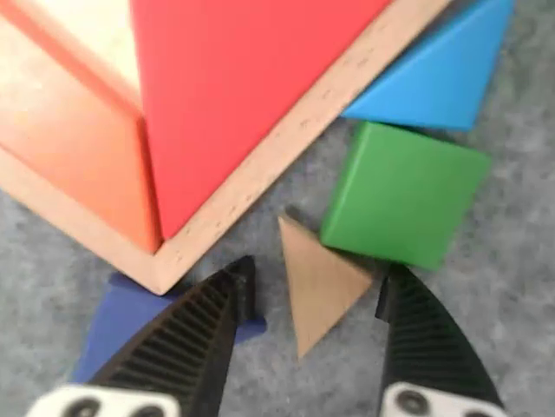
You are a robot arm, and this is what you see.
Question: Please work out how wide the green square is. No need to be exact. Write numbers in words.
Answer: Thirty-seven millimetres

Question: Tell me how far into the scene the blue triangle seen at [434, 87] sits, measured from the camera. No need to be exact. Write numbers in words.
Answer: Ninety-nine millimetres

